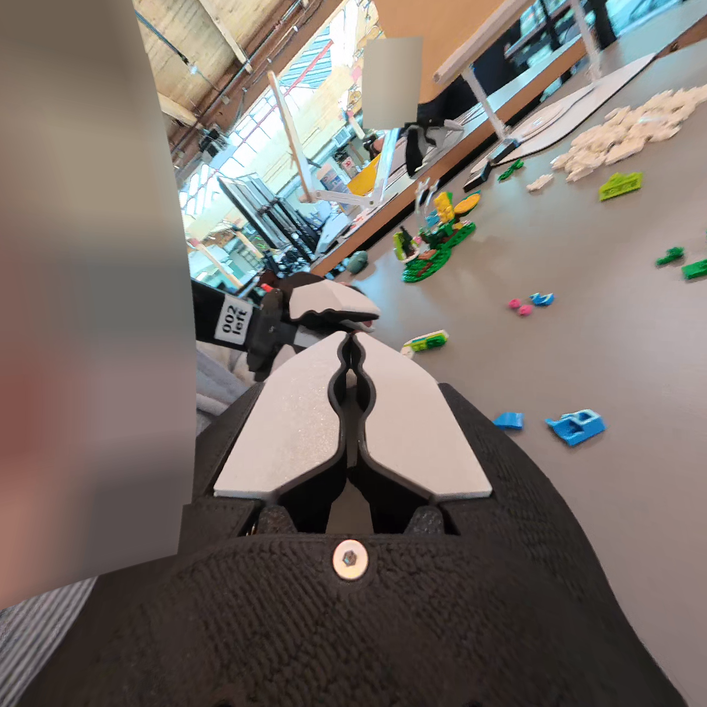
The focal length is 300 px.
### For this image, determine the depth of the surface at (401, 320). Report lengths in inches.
Looks like 13.1 in.

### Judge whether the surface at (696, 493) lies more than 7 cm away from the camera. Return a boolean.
true

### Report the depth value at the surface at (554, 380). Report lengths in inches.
It's about 6.2 in away.

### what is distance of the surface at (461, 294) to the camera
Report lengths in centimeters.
Roughly 28.6 cm from the viewpoint.

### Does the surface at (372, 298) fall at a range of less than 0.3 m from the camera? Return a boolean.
false

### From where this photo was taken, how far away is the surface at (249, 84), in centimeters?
About 488.5 cm from the camera.

